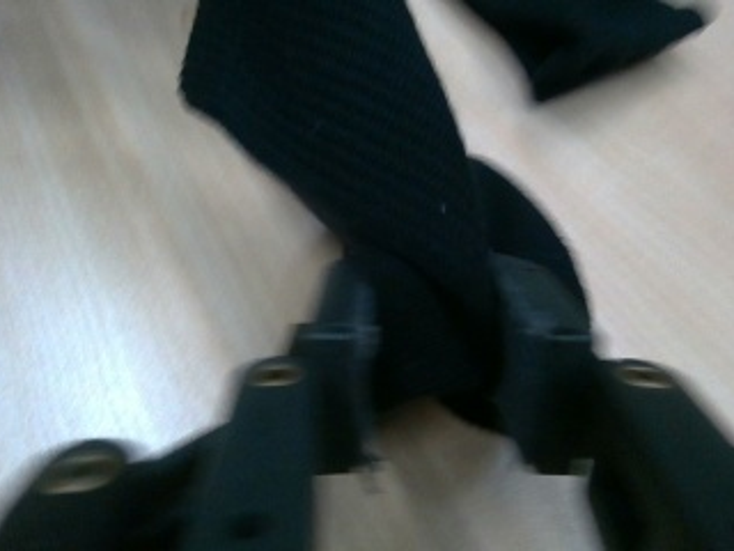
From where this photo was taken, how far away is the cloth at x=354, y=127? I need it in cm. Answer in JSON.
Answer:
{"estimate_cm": 9.1}
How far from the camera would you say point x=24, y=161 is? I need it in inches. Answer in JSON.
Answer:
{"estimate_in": 6.9}
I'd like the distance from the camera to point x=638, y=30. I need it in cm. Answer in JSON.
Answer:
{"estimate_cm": 18.8}
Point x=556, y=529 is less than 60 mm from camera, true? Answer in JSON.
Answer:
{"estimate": false}
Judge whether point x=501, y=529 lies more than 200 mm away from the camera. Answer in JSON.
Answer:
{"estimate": false}
